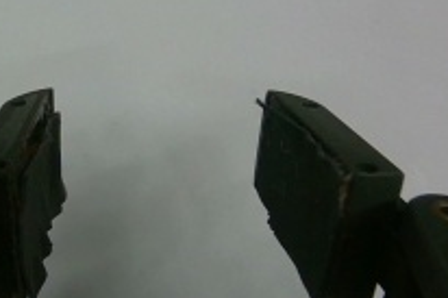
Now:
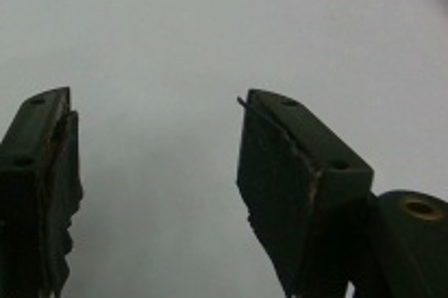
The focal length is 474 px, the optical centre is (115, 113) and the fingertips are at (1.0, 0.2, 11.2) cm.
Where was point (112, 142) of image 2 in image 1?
[123, 142]
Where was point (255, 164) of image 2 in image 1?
[275, 166]
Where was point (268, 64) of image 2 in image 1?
[299, 65]
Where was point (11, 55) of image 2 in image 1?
[22, 53]
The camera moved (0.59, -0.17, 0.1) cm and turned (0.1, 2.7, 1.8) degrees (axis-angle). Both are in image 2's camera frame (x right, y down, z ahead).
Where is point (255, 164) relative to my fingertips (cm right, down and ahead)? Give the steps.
In image 1: (275, 166)
Lens distortion: small
Corrected for the turn = (275, 166) rotated by (-0.1, -2.7, -1.8) degrees = (252, 161)
Disparity in x = 252 - 255 = -3 px, too small to triangulate
Depth ≈ 9.8 cm
Right of the camera = (x - centre x) * depth / focal length = (255 - 115) * 9.8 / 474 = 2.9 cm
Down from the camera = (y - centre y) * depth / focal length = (164 - 113) * 9.8 / 474 = 1.1 cm
From the fingertips = (right, down, depth) - fingertips = (2.9, 1.1, 9.8) - (1.0, 0.2, 11.2) = (1.9, 0.9, -1.4) cm
Between the fingers? yes
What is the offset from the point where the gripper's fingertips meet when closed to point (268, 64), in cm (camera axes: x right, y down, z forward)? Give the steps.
In image 1: (299, 65)
Lens distortion: small
Corrected for the turn = (299, 65) rotated by (-0.1, -2.7, -1.8) degrees = (272, 61)
Disparity in x = 272 - 268 = 4 px, too small to triangulate
Depth ≈ 19.0 cm
Right of the camera = (x - centre x) * depth / focal length = (268 - 115) * 19.0 / 474 = 6.1 cm
Down from the camera = (y - centre y) * depth / focal length = (64 - 113) * 19.0 / 474 = -2.0 cm
From the fingertips = (right, down, depth) - fingertips = (6.1, -2.0, 19.0) - (1.0, 0.2, 11.2) = (5.1, -2.2, 7.8) cm
Between the fingers? no
